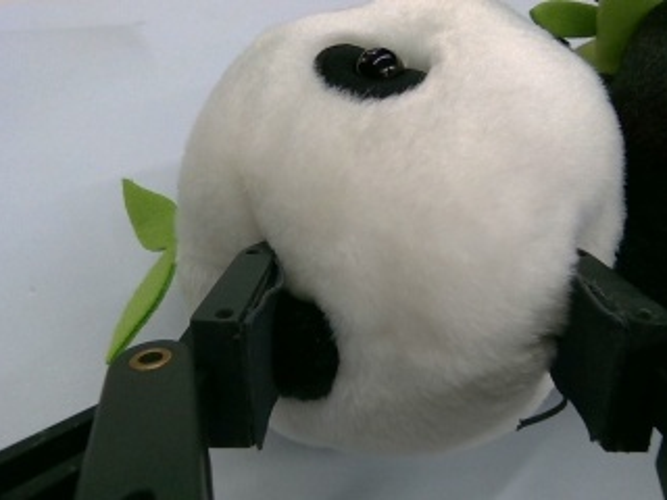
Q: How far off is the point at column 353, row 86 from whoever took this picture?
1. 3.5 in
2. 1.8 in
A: 1
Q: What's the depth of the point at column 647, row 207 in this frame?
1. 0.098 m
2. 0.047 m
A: 1
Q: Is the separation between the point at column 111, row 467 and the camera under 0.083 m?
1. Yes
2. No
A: 1
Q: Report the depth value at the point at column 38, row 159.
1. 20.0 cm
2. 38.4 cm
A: 1
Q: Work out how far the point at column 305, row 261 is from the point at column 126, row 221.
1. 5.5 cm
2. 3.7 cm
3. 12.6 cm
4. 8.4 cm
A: 3
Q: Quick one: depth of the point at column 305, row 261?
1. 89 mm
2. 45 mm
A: 1
